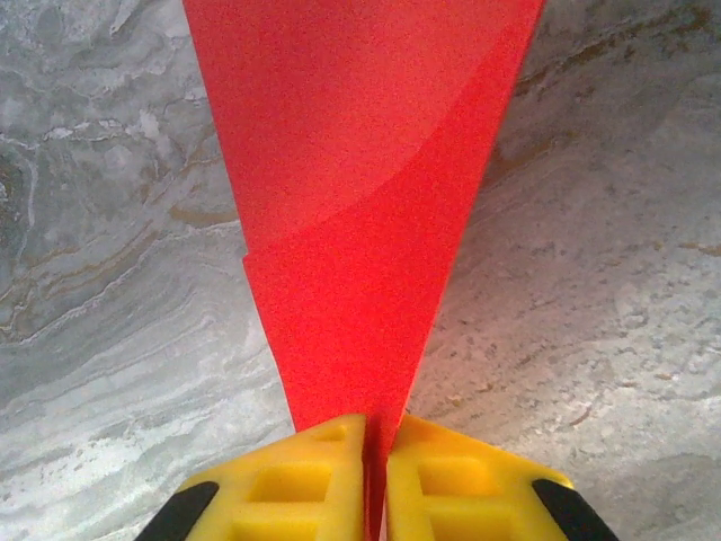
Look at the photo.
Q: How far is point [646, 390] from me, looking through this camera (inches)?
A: 3.7 inches
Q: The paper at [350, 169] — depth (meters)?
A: 0.113 meters
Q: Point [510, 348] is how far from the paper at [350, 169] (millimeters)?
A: 58 millimeters
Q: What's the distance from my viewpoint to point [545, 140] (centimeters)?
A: 10.2 centimeters
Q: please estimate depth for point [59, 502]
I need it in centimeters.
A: 12.8 centimeters
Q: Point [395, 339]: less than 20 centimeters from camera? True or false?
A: True
